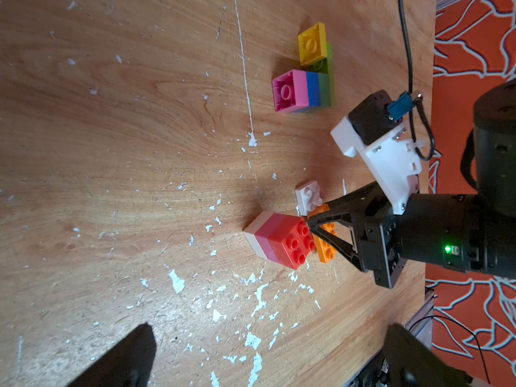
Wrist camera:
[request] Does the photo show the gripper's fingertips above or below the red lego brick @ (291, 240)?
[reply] The gripper's fingertips appear below the red lego brick @ (291, 240) in the photo.
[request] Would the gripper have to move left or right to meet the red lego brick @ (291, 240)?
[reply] Confirmed: right.
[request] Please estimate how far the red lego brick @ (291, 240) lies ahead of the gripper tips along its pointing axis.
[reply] Something like 0.096 metres.
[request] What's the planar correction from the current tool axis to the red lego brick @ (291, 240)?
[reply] It's 0.019 metres to the right and 0.025 metres down.
